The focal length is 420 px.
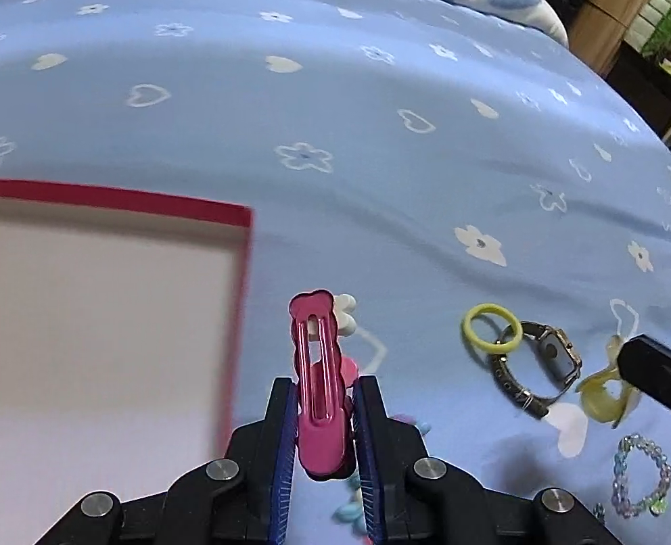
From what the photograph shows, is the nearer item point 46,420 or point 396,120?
point 46,420

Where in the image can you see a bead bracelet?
(640, 474)

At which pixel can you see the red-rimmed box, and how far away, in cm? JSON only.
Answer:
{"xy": [245, 254], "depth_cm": 22.1}

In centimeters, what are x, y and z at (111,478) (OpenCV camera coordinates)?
(-8.9, 8.2, 13.5)

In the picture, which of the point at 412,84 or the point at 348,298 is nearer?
the point at 348,298

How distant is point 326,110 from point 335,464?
29.9 centimetres

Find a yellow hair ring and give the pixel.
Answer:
(485, 326)

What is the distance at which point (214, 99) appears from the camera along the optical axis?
0.31 meters

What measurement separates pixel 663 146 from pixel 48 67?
3.600 ft

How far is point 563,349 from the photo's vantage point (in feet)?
0.76

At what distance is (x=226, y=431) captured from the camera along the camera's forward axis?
16.0 centimetres

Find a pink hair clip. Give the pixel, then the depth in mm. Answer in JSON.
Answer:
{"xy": [318, 383], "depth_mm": 119}

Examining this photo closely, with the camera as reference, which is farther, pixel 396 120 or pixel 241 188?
pixel 396 120

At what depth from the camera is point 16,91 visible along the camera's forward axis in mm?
260

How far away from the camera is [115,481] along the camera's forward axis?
13.4 centimetres

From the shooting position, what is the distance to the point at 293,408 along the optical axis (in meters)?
0.11

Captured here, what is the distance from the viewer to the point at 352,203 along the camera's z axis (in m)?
0.27

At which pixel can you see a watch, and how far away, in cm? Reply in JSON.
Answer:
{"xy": [538, 362], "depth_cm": 22.9}

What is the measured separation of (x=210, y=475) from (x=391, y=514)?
0.04 meters

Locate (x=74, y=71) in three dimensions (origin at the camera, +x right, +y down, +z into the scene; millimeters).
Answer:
(-235, -185, 293)

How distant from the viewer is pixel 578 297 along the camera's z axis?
27.9 cm

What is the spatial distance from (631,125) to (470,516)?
92.1 cm
